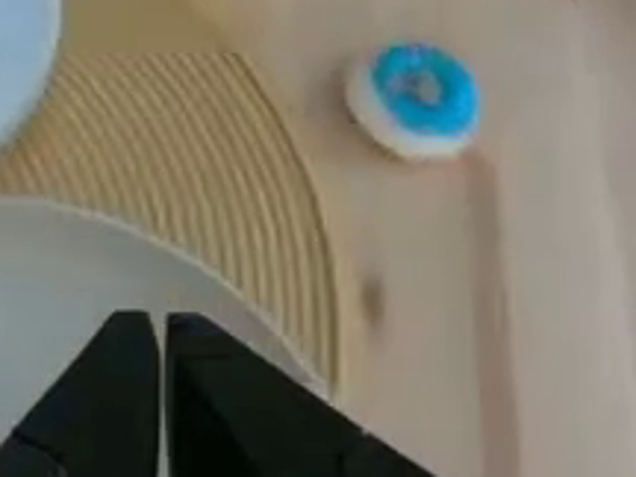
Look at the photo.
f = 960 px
Work out how far point (213, 27) is from the camera's viewpoint.
Answer:
36.4 cm.
Work out how far point (510, 225) is from the camera's viewpoint.
Answer:
36.5 cm.
What distance separates point (496, 169) from the camera?
Answer:
37.7 cm.
What's the z-distance of point (437, 225) from the camera?
Answer:
35.4 cm.
I want to know how far point (510, 231) is from the camera.
Answer:
36.4 cm.
Point (510, 231) and point (175, 154): distance?
Answer:
12.2 cm.
So how far is point (510, 225) from point (398, 69)?
Answer:
6.8 cm.
how far away is point (398, 69) from the camera in this shot
Answer:
36.5 cm.
